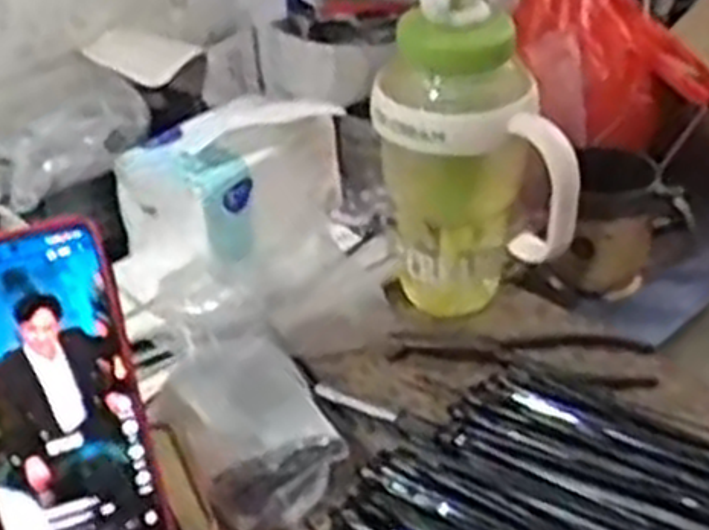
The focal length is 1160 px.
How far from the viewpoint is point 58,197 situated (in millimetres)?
865

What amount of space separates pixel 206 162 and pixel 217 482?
0.269 m

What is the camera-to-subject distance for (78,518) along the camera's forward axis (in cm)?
54.4

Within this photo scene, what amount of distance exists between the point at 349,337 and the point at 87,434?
30.7 cm

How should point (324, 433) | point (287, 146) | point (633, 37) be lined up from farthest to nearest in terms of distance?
point (633, 37) → point (287, 146) → point (324, 433)

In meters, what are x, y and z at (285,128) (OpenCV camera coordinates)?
(-0.050, -0.099, 0.841)

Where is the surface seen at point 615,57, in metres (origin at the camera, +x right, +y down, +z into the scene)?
(0.224, -0.179, 0.989)

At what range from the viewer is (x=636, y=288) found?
37.40 inches

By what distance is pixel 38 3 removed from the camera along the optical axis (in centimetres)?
91.6

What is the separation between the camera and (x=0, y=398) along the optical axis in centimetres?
53.3

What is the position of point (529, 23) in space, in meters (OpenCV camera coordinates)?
(0.154, -0.212, 1.008)

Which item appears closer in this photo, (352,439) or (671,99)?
(352,439)

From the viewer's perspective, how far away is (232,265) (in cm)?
79.7

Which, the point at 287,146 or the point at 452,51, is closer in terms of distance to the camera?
the point at 452,51

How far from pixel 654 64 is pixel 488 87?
33.0 cm

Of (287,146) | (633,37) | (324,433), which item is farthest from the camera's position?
(633,37)

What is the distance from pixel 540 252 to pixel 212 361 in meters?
0.227

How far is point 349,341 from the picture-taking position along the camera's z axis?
0.827 meters

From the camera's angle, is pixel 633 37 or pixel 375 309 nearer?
pixel 375 309

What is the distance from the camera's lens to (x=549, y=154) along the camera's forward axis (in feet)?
2.358

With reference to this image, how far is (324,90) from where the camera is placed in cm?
88.7

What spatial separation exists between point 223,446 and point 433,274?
0.790ft

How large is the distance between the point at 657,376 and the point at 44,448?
1.342 feet
